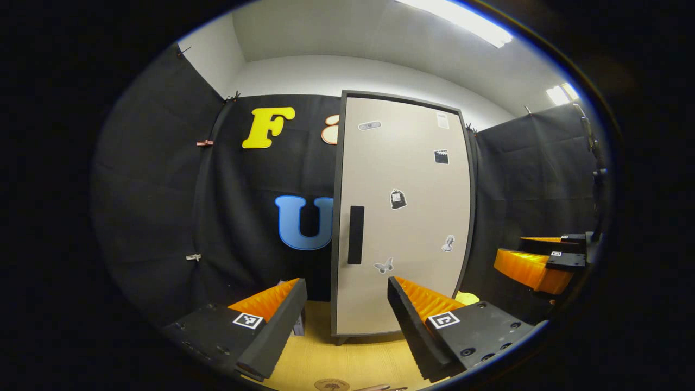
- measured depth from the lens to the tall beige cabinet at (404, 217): 386mm
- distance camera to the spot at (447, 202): 386mm
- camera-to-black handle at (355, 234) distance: 356mm
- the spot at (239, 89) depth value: 855mm
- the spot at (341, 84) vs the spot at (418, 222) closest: The spot at (418, 222)
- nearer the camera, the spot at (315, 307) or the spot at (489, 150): The spot at (315, 307)
